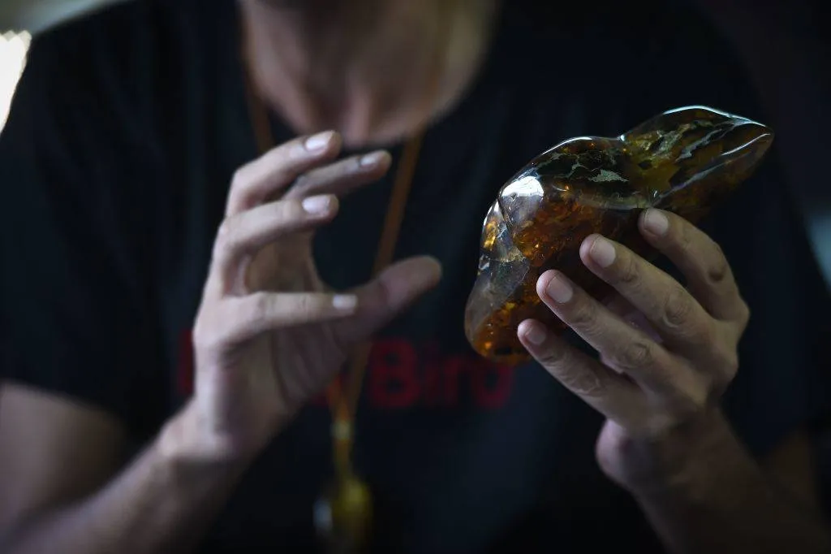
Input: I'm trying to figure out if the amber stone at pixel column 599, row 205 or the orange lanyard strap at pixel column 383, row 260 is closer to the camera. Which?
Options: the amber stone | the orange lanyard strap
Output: the amber stone
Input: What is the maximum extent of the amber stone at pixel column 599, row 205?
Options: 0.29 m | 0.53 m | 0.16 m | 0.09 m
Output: 0.16 m
